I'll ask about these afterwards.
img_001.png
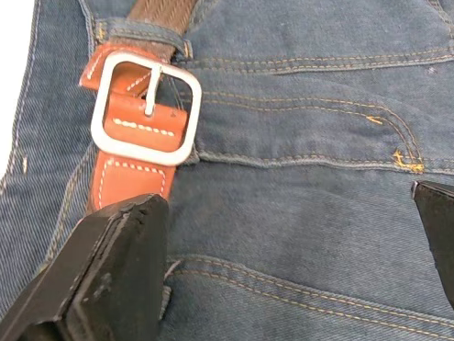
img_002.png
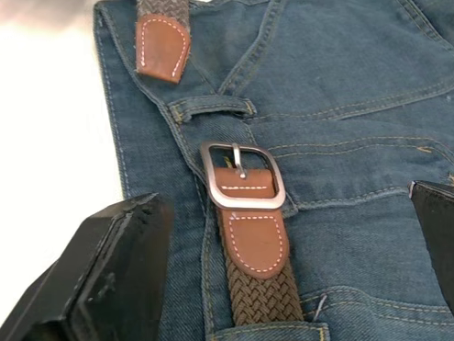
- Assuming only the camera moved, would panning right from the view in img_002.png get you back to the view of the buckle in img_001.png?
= yes
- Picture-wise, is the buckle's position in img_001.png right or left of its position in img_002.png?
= left
